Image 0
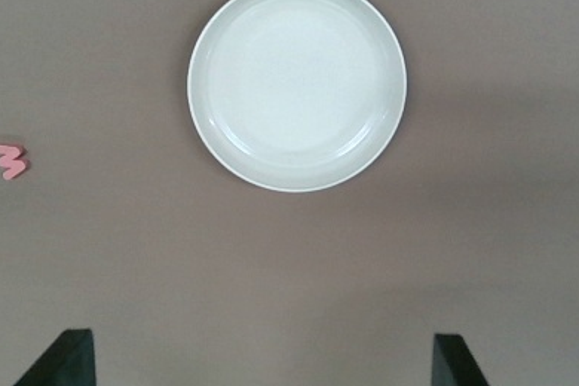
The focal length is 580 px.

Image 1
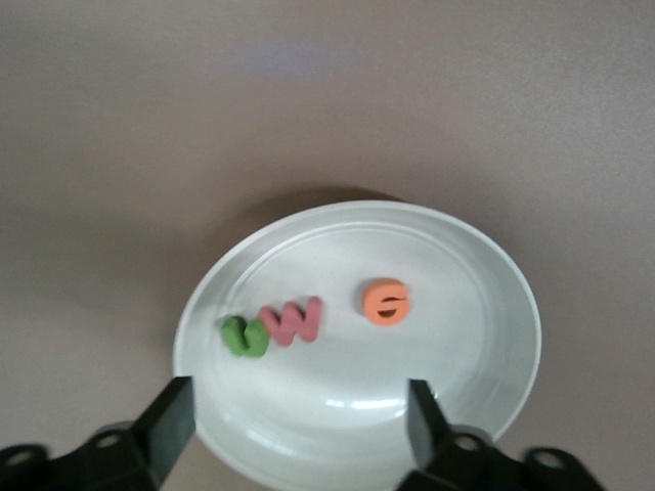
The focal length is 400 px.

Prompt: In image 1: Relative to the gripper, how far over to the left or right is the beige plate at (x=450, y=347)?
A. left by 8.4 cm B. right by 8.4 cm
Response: B

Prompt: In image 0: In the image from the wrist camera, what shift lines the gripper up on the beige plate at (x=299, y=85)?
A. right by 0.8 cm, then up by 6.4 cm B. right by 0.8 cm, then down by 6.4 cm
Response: A

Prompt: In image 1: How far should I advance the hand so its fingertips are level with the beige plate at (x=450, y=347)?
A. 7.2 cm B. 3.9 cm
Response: A

